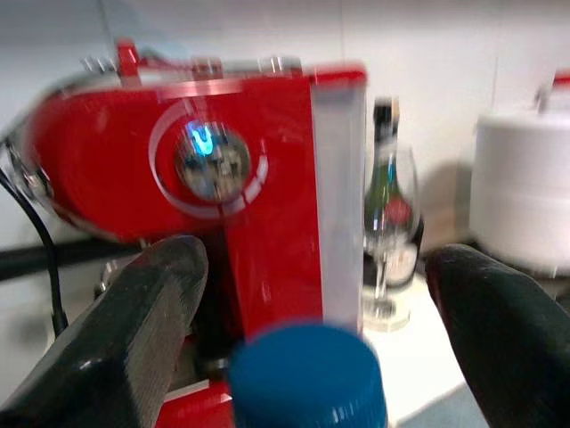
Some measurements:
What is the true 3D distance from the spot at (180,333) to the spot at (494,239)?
18.3 inches
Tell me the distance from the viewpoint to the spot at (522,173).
15.7 inches
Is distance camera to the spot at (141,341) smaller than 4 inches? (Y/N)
Y
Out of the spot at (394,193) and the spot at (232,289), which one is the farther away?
the spot at (394,193)
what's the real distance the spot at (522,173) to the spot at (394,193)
5.5 inches
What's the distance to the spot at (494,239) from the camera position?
17.7 inches
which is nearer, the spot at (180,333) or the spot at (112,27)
the spot at (180,333)
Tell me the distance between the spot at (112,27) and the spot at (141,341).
16.4 inches
